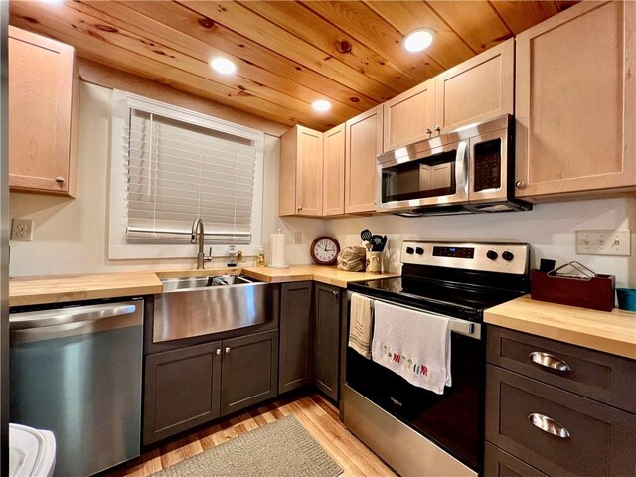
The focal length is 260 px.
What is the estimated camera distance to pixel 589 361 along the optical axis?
0.80 m

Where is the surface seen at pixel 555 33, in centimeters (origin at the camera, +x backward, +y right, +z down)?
(-112, 102, -88)

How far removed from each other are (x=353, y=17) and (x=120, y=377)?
84.2 inches

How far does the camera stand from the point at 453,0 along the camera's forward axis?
1.17 metres

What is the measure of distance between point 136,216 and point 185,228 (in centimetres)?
33

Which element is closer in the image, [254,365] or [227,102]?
[254,365]

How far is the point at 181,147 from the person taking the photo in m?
2.05

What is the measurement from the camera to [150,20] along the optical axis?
134 centimetres

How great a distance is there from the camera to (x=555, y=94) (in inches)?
43.9

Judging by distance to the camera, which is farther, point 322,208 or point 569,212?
point 322,208

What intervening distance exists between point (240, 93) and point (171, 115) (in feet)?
1.82

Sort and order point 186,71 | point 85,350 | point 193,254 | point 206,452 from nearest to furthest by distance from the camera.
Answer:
point 85,350 → point 206,452 → point 186,71 → point 193,254

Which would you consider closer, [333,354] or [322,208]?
[333,354]

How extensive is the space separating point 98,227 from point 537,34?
8.76ft

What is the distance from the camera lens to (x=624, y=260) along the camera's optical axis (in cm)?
116

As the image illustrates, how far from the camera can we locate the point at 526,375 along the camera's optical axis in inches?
36.5

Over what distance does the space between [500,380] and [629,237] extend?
0.88m

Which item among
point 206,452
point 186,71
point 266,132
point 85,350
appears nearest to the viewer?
point 85,350

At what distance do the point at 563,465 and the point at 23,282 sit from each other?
2446 mm

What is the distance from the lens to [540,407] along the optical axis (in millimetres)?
901

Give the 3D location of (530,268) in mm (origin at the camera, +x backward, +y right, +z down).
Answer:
(-1403, 1146, 164)

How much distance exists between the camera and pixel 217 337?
1627 mm

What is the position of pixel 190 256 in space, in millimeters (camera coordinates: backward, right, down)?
(-2086, -1025, 148)
